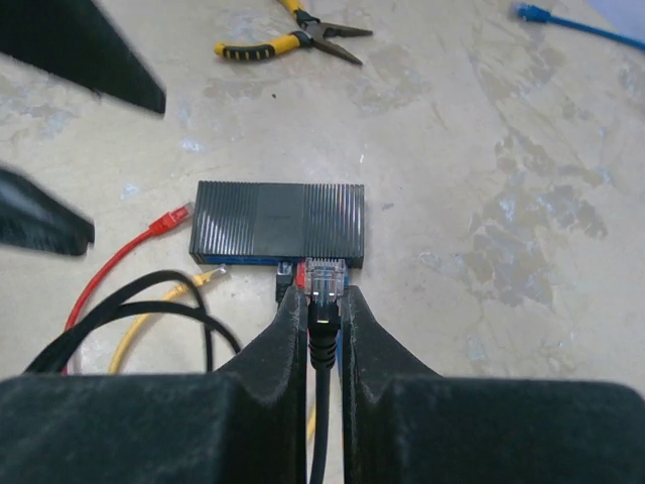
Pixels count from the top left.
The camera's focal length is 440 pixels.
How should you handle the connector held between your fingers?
Grip it gently but firmly and keep it straight, so its clear plastic plug isn't damaged.
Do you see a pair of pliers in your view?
Yes, there is a pair of pliers near the top of the view.
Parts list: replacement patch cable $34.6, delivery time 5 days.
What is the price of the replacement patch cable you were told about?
$34.6
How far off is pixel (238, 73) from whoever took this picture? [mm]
Depth: 444 millimetres.
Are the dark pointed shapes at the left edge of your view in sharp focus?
No, they look blurry.
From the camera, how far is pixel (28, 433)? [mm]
Looks like 32 millimetres.
